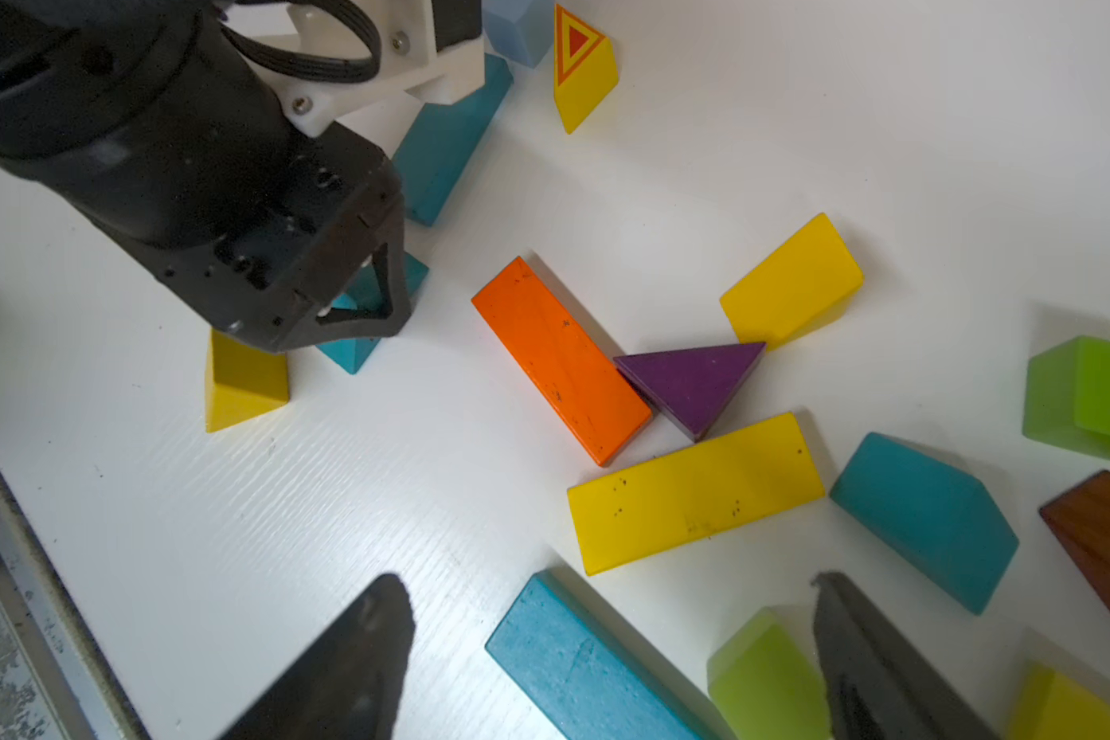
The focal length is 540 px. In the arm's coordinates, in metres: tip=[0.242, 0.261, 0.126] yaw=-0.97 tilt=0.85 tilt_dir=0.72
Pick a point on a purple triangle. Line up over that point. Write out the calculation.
Purple triangle: pixel (695, 382)
Spot straight below the gripper: (646, 570)
Offset right in the picture ≈ 0.021 m
Offset up in the picture ≈ 0.061 m
Picture right, in the arm's axes = (cos(yaw), sin(yaw)) = (cos(-0.97), sin(-0.97)) = (0.565, -0.825)
Picture up, in the arm's axes = (-sin(yaw), cos(yaw)) = (0.825, 0.565)
Move = offset right × picture right + offset up × picture up = 0.021 × (0.565, -0.825) + 0.061 × (0.825, 0.565) = (0.062, 0.017) m
Goal = tip + move = (0.242, 0.261) + (0.062, 0.017) = (0.304, 0.278) m
Distance to move = √(0.062² + 0.017²) = 0.064 m
Lined up before the move (within 0.02 m)? 0.064 ≥ 0.02, so no
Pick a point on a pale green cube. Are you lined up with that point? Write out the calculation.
Pale green cube: pixel (765, 694)
Spot straight below the gripper: (646, 570)
Offset right in the picture ≈ 0.037 m
Offset up in the picture ≈ -0.030 m
Picture right, in the arm's axes = (cos(yaw), sin(yaw)) = (cos(-0.97), sin(-0.97)) = (0.565, -0.825)
Picture up, in the arm's axes = (-sin(yaw), cos(yaw)) = (0.825, 0.565)
Move = offset right × picture right + offset up × picture up = 0.037 × (0.565, -0.825) + (-0.030) × (0.825, 0.565) = (-0.004, -0.047) m
Goal = tip + move = (0.242, 0.261) + (-0.004, -0.047) = (0.238, 0.214) m
Distance to move = √((-0.004)² + (-0.047)²) = 0.047 m
Lined up (within 0.02 m)? 0.047 ≥ 0.02, so no
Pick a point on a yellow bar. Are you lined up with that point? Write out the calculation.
Yellow bar: pixel (695, 491)
Spot straight below the gripper: (646, 570)
Offset right in the picture ≈ 0.020 m
Offset up in the picture ≈ 0.026 m
Picture right, in the arm's axes = (cos(yaw), sin(yaw)) = (cos(-0.97), sin(-0.97)) = (0.565, -0.825)
Picture up, in the arm's axes = (-sin(yaw), cos(yaw)) = (0.825, 0.565)
Move = offset right × picture right + offset up × picture up = 0.020 × (0.565, -0.825) + 0.026 × (0.825, 0.565) = (0.033, -0.002) m
Goal = tip + move = (0.242, 0.261) + (0.033, -0.002) = (0.275, 0.259) m
Distance to move = √(0.033² + (-0.002)²) = 0.033 m
Lined up (within 0.02 m)? 0.033 ≥ 0.02, so no
